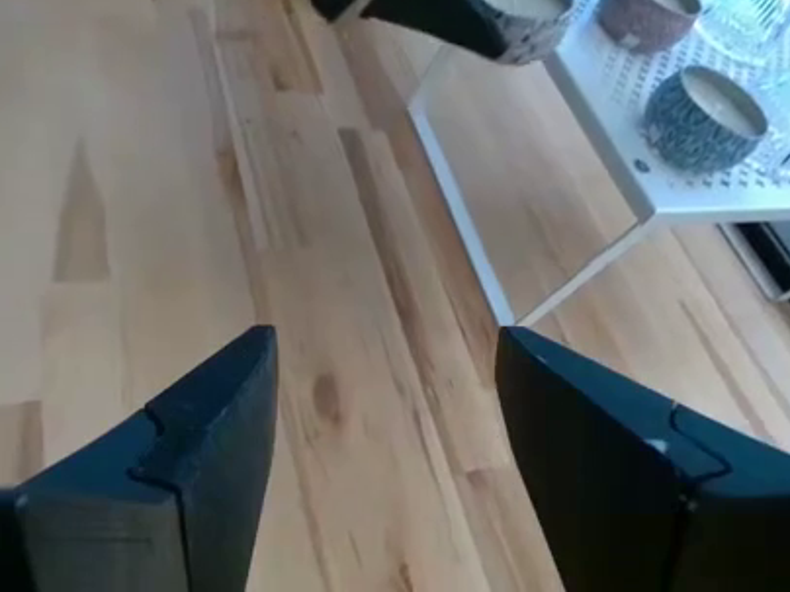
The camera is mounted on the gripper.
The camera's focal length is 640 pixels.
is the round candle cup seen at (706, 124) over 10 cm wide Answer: Nope.
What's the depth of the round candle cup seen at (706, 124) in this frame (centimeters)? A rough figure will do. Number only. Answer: 34
